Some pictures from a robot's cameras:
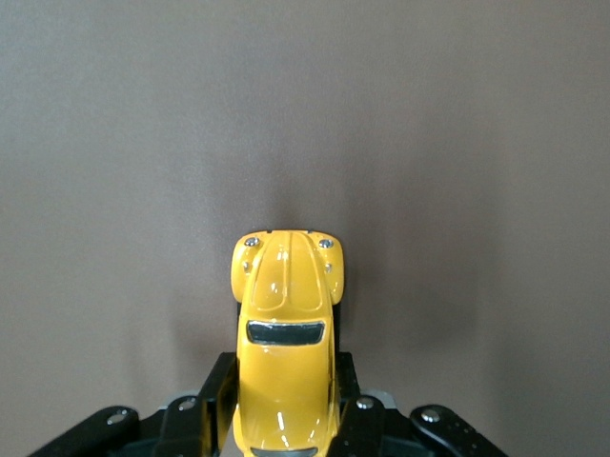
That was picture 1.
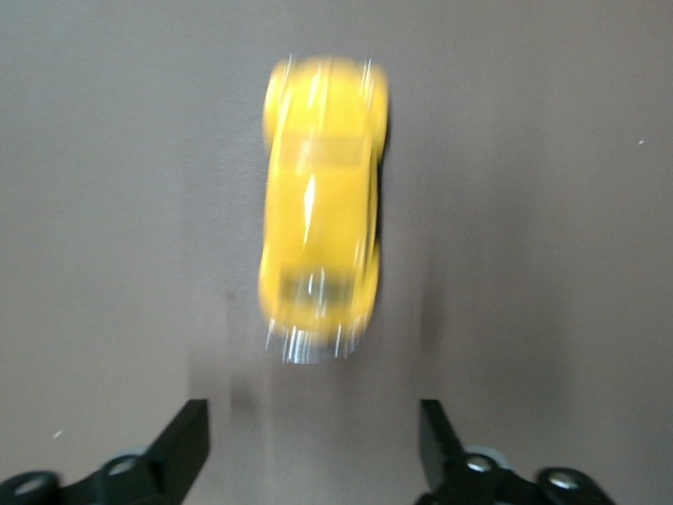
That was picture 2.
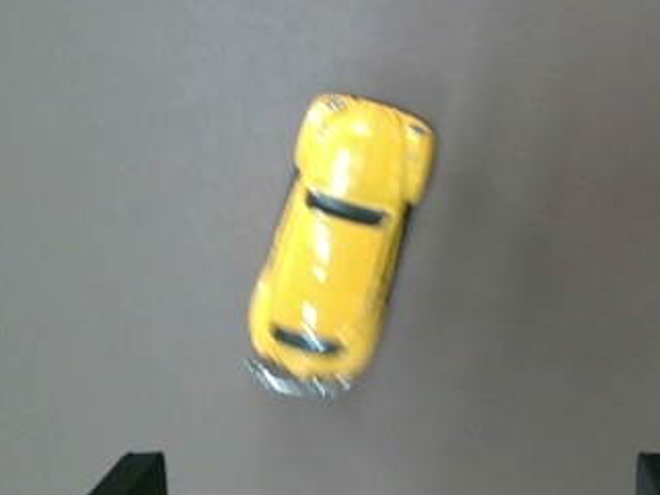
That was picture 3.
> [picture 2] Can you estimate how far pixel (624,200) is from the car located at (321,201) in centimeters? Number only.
13.2
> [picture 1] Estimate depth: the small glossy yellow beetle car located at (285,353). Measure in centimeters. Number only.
13.8
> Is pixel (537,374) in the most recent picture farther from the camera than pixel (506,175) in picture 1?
Yes
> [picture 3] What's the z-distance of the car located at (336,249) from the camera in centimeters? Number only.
28.1
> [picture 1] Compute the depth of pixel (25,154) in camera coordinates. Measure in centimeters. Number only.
16.5
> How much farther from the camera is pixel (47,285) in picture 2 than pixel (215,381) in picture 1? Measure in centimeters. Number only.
4.4
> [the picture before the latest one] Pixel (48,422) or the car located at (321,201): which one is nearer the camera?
car located at (321,201)
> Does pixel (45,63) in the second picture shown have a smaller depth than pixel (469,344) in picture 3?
Yes
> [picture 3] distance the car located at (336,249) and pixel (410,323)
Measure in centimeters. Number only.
5.5
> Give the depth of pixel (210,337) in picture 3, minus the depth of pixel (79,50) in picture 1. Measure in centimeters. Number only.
16.2
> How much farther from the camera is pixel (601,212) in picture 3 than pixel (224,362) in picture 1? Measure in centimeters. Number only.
15.3
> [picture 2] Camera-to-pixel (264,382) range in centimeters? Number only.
17.8
